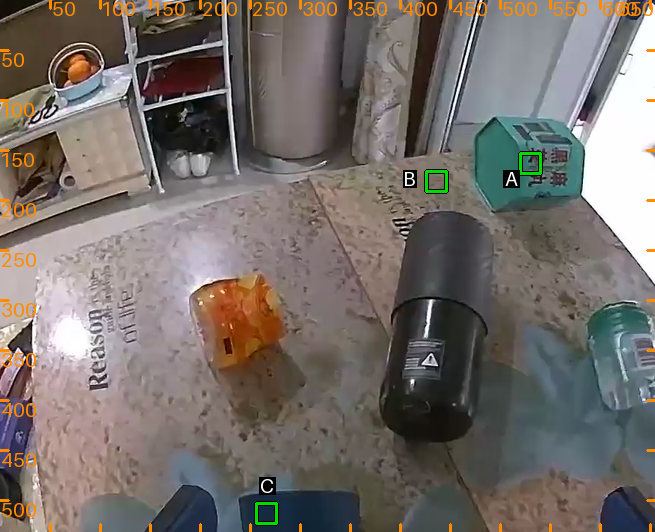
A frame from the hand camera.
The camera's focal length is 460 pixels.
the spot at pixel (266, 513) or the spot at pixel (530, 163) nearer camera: the spot at pixel (266, 513)
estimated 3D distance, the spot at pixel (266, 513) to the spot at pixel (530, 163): 386 millimetres
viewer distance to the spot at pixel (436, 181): 513 millimetres
